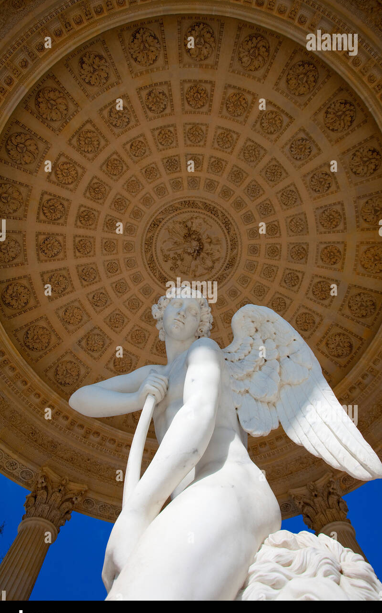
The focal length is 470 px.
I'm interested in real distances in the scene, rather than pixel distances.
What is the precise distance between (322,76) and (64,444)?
15.6 meters

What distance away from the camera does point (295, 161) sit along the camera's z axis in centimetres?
1752

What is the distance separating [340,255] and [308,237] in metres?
1.44

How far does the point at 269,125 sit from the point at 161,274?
7233mm

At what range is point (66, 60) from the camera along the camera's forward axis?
15.2 metres

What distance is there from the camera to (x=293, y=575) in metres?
2.76

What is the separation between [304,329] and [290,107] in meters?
8.49

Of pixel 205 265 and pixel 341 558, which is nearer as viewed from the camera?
pixel 341 558

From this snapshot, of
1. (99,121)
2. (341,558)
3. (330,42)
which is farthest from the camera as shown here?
(99,121)

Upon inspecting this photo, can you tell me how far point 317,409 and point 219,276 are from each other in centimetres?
1586

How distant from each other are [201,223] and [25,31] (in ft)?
29.8

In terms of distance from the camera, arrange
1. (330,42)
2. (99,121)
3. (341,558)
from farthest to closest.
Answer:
(99,121), (330,42), (341,558)

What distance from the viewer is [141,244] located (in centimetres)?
1944

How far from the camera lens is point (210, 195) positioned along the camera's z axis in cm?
1911

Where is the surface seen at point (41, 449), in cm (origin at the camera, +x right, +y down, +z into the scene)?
(-532, 510, 1647)

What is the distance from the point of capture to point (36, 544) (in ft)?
41.4

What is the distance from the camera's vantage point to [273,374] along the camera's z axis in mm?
4639

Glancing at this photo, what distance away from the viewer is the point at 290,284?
19.3m

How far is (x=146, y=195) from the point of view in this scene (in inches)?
746

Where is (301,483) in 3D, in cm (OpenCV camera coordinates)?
(384, 616, 1612)

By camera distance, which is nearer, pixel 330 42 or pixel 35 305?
pixel 330 42

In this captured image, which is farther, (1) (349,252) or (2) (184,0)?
(1) (349,252)

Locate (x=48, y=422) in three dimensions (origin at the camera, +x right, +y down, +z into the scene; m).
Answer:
(-5.23, 4.28, 17.07)
